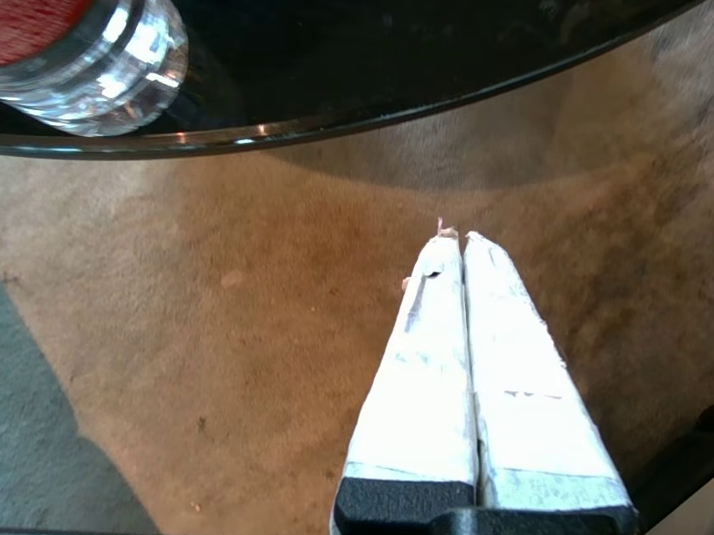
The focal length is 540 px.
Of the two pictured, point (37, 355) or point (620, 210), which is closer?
point (620, 210)

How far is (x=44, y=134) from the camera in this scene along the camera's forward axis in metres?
0.216

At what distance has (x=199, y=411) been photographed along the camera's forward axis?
0.660m

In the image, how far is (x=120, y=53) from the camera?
0.582 feet

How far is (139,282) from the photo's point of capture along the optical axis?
2.245ft

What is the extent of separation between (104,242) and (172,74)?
1.787 feet

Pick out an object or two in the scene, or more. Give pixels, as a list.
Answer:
- water bottle [41,46]

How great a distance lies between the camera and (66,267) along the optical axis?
698 millimetres

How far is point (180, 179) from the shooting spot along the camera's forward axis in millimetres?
690

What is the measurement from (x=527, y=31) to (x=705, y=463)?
343mm

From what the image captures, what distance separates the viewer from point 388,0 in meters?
0.213

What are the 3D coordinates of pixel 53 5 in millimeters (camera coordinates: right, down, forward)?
(-77, -67, 146)

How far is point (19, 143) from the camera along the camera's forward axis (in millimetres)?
218

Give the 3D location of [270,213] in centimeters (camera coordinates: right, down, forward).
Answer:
(-10.5, -6.5, 67.3)

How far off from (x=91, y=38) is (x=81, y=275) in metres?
0.595

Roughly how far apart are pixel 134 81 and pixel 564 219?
545 millimetres

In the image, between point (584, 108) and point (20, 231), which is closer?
point (584, 108)

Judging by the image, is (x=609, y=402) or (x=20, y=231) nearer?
(x=609, y=402)
